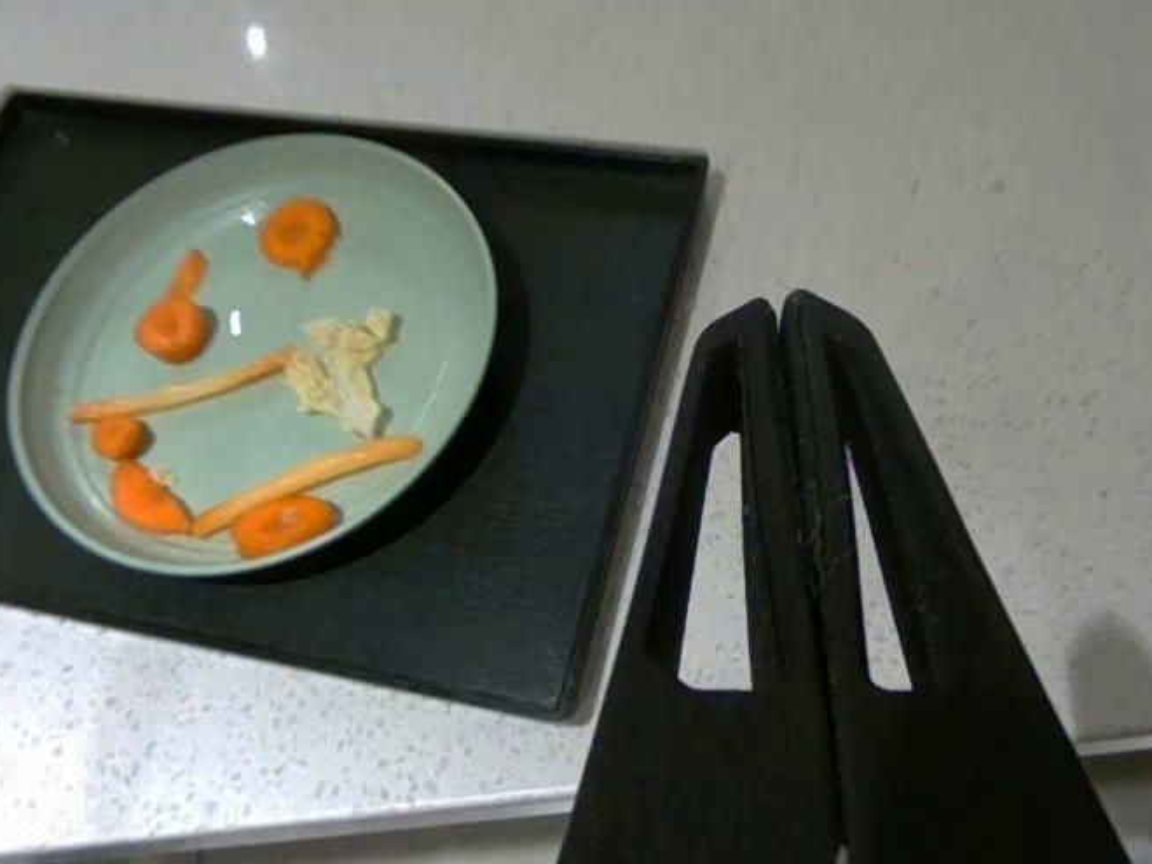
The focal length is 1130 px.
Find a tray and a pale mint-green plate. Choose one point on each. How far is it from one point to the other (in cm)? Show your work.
Tray: pixel (444, 608), depth ≈ 37.4 cm
Pale mint-green plate: pixel (412, 264), depth ≈ 45.1 cm
Offset across the image ≈ 12.6 cm
Depth offset = 45.1 − 37.4 = 7.7 cm
Total distance = √(offset across the image² + depth offset²) = √(12.6² + 7.7²) = 14.8 cm
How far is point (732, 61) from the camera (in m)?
0.484
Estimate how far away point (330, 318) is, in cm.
43.9
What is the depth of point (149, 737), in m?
0.366
